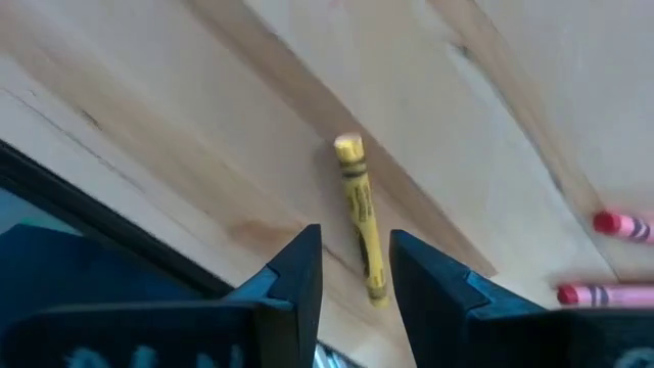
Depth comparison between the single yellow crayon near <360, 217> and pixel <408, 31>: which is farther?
single yellow crayon near <360, 217>
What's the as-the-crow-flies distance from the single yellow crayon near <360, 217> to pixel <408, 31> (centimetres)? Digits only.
6.2
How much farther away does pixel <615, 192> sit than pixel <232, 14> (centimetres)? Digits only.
2.5
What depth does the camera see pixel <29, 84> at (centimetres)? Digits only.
10.2
